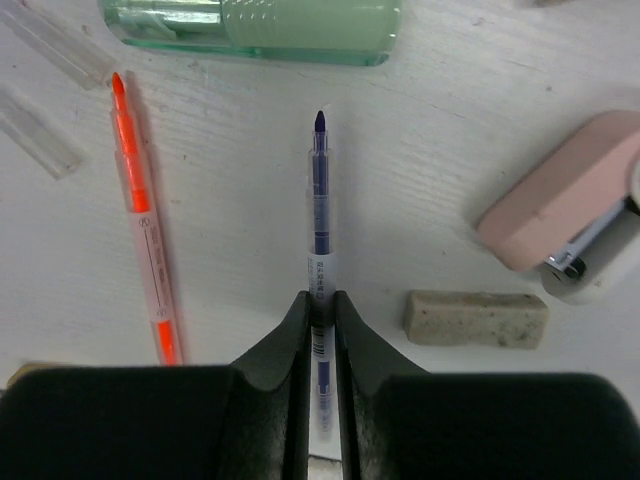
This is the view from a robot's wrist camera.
<question>Which of the blue pen located at (319, 215) and the speckled beige eraser located at (475, 319) is at the greater distance from the camera?</question>
<answer>The speckled beige eraser</answer>
<question>Which of the orange-red pen located at (145, 225) and pixel (451, 79) is at the greater distance from the camera?</question>
<answer>The orange-red pen located at (145, 225)</answer>
<question>Which of pixel (44, 164) and pixel (62, 412) is at the greater distance from the camera?</question>
<answer>Pixel (44, 164)</answer>
